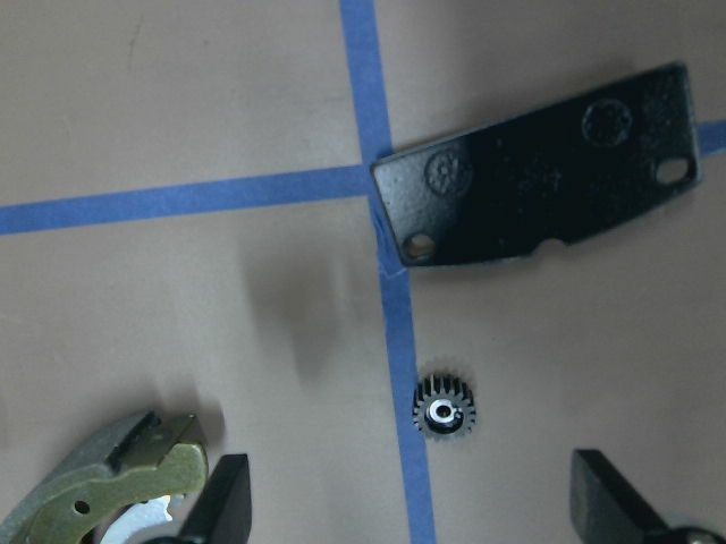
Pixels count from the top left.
Based on this wrist cam shot, is the flat black rectangular plate at column 543, row 170 left of where the TCP is now? Answer in JSON. Answer: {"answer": false}
Robot: what's my move to the olive-green brake shoe at column 101, row 499 in my own frame, on all axes, in mm? Answer in JSON. Count left and down and forward as positive. Answer: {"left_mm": 102, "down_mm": 21, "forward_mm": 16}
In the image, to point at the flat black rectangular plate at column 543, row 170, up or down for the end effector? Answer in JSON. Answer: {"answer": "up"}
